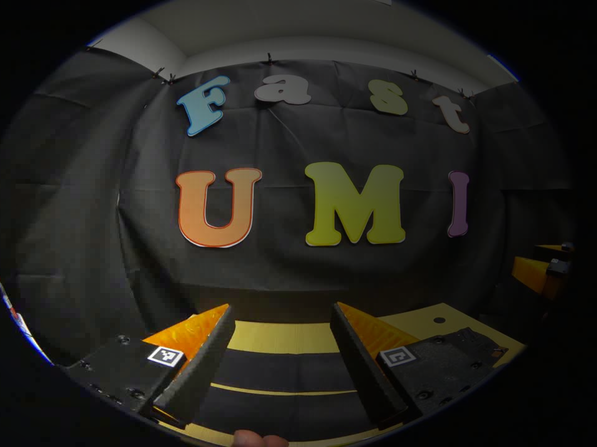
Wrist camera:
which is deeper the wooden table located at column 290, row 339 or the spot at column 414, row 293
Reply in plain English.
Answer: Of the wooden table located at column 290, row 339 and the spot at column 414, row 293, the one sitting further away is the spot at column 414, row 293.
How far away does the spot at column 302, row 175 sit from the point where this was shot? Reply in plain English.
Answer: The spot at column 302, row 175 has a depth from the camera of 0.621 meters.
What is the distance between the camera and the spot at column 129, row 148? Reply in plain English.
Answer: The camera is separated from the spot at column 129, row 148 by 0.572 meters.
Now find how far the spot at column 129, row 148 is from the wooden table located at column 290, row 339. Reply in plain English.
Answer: The estimated distance from the spot at column 129, row 148 to the wooden table located at column 290, row 339 is 1.063 meters.
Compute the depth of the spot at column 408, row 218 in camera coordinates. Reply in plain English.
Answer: The z-distance from the camera to the spot at column 408, row 218 is 0.637 meters.
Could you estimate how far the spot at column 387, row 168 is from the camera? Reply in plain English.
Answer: In camera coordinates, the spot at column 387, row 168 has a depth of 0.629 meters.
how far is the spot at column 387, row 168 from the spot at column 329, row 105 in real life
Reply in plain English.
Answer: The actual distance between the spot at column 329, row 105 and the spot at column 387, row 168 is close to 0.357 meters.
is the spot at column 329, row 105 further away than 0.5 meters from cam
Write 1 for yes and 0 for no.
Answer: 1
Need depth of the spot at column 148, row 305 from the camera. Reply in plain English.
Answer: The spot at column 148, row 305 is at a depth of 0.594 meters.
